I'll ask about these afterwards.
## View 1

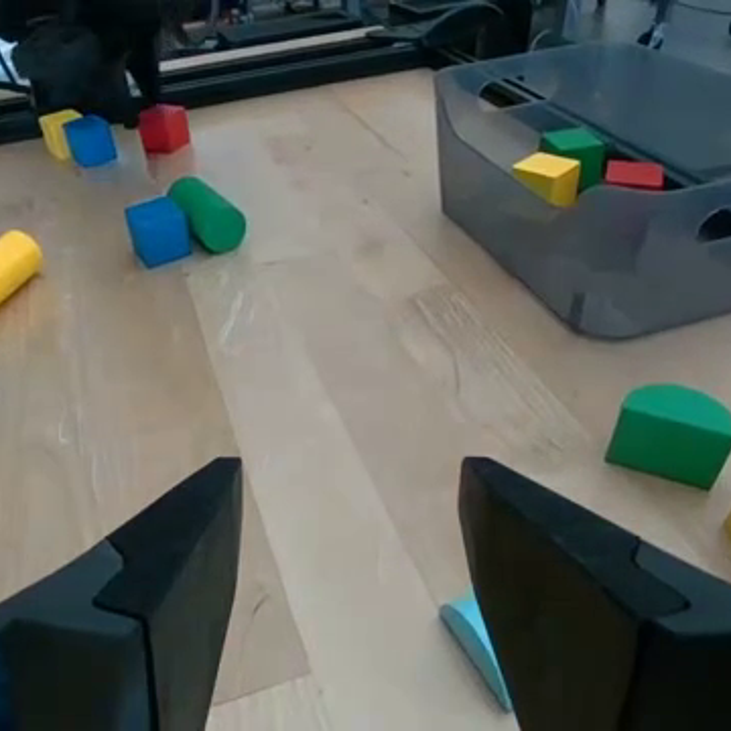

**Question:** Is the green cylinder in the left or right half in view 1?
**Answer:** left

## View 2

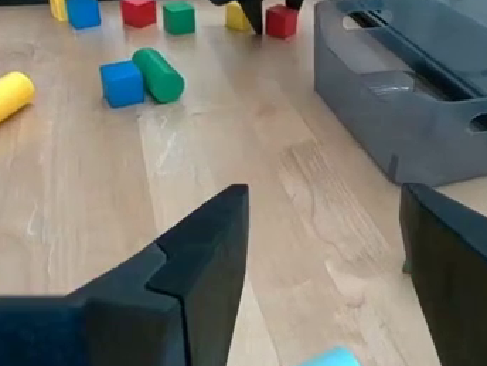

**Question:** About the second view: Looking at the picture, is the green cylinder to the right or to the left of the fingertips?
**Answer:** left

